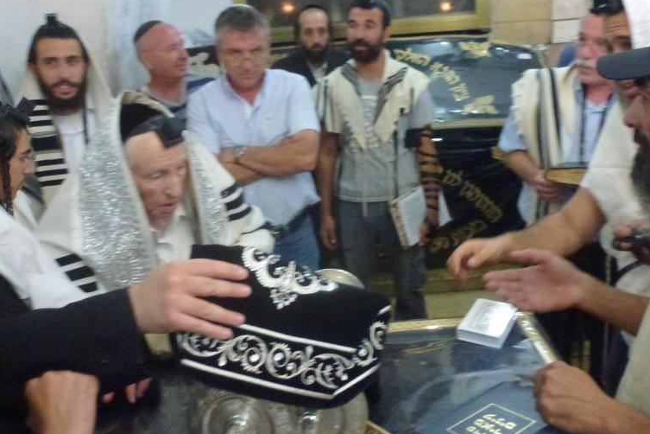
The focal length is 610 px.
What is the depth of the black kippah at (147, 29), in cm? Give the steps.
Edge pixels: (133, 42), (160, 20)
Real span ≈ 13.8 cm
Span in pixels = √((160 - 133)² + (42 - 20)²) = 35 px
Distance = focal length · real span / span in pixels = 610 · 13.8 / 35 = 240.5 cm
